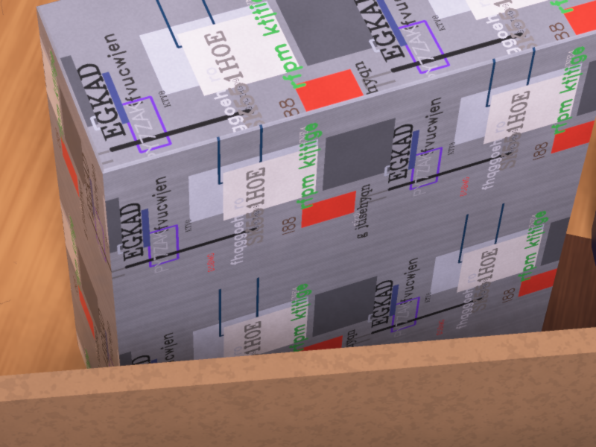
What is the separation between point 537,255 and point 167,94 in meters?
0.175

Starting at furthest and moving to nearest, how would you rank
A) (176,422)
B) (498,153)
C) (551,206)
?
(551,206) > (498,153) > (176,422)

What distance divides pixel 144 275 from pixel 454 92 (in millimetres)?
110

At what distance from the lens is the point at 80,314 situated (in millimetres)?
700

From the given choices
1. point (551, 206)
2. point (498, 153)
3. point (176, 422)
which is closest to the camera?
point (176, 422)

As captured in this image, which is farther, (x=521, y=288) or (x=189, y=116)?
(x=521, y=288)

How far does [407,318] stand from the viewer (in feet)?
2.229

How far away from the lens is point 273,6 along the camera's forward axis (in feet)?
1.908

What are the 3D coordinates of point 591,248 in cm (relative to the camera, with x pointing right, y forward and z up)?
(11.7, 77.4, -1.0)

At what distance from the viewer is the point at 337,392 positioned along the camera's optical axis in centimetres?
55.1

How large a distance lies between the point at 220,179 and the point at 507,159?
0.103m

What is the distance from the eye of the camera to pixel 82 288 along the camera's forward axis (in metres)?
0.673

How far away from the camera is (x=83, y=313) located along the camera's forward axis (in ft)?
2.266

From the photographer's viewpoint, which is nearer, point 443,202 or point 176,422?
point 176,422

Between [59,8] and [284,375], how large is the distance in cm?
13.1

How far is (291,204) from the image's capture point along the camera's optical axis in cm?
59.4

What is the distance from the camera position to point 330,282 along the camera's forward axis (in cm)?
64.0

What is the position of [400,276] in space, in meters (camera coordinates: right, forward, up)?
(0.034, 0.654, -0.018)

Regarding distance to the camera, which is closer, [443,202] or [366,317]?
[443,202]

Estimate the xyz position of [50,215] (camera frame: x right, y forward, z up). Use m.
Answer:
(-0.099, 0.776, 0.003)

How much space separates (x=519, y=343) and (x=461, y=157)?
8.1 cm

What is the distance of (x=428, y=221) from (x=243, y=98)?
98 mm

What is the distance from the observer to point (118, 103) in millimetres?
559
